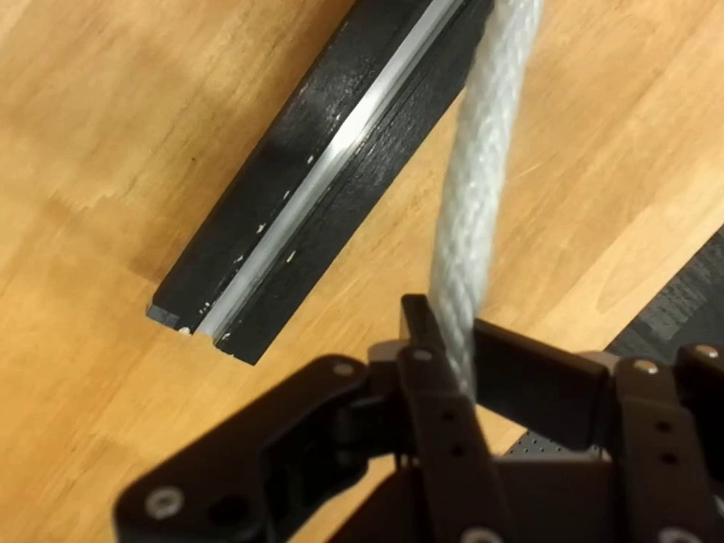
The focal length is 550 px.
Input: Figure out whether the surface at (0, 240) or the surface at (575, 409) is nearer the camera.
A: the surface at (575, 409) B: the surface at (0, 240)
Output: A
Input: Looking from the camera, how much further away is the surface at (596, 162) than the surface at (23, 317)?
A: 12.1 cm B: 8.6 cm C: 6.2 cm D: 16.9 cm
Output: C
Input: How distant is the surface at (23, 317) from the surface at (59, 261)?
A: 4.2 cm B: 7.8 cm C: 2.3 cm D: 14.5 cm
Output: A
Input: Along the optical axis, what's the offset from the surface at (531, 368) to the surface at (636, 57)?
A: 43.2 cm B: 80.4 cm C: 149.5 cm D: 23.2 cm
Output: D
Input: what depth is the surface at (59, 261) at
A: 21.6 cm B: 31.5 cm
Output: B
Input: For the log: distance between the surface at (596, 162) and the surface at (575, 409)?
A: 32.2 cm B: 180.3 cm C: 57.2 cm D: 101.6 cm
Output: A
